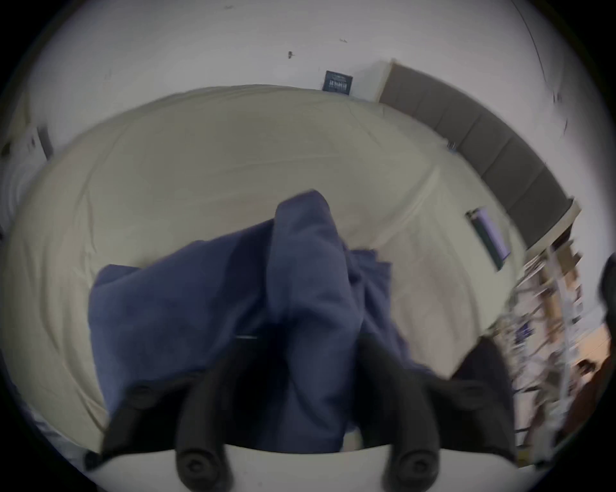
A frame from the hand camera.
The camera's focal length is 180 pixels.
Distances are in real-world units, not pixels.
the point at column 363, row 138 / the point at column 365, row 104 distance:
51.7 centimetres
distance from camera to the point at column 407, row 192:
28.2 centimetres
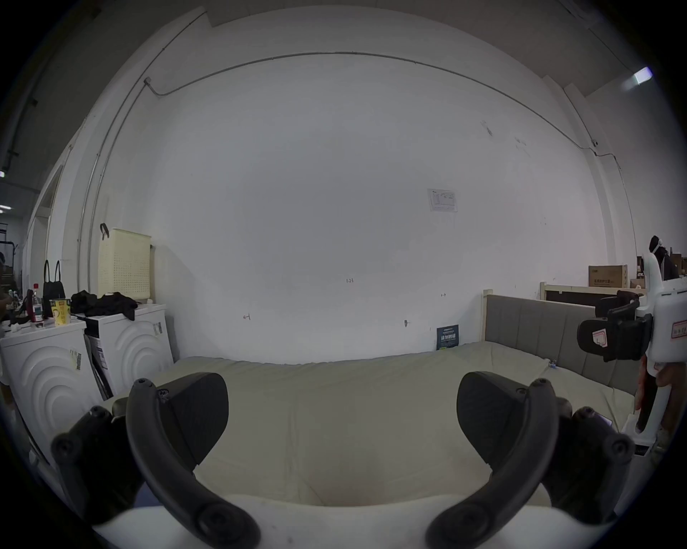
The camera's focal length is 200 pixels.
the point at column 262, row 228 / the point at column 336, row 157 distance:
66.3 centimetres
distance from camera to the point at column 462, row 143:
124.3 centimetres
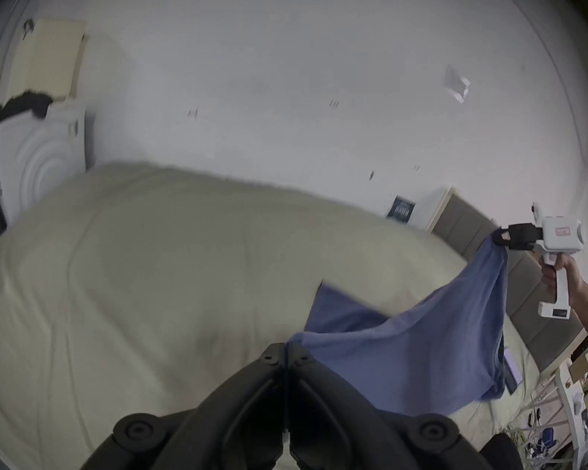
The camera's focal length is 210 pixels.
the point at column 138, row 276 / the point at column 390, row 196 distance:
128.4 centimetres
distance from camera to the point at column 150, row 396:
18.0 centimetres
